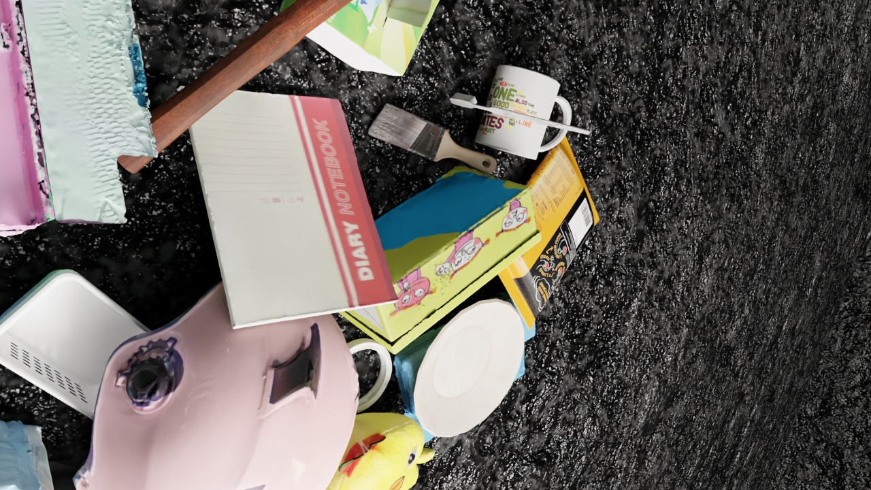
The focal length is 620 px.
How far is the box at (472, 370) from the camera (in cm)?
85.3
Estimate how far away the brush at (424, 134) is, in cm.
67.2
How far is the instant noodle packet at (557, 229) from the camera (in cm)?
83.2
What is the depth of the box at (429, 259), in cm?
67.4
